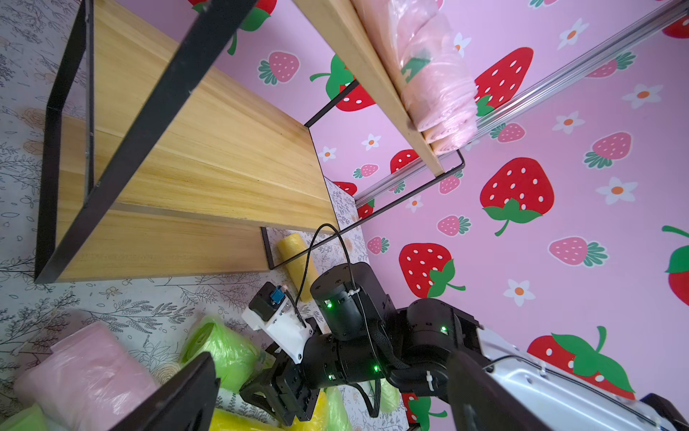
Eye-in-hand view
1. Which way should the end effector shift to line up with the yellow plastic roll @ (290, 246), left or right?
Left.
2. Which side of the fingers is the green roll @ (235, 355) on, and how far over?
0.127 m left.
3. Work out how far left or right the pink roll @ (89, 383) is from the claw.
0.235 m left.
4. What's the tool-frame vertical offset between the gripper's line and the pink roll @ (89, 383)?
0.143 m down.
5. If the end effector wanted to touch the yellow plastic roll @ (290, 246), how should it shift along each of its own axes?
0.090 m left / 0.167 m down / 0.348 m forward.
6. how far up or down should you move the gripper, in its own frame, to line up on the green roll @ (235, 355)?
0.187 m down.
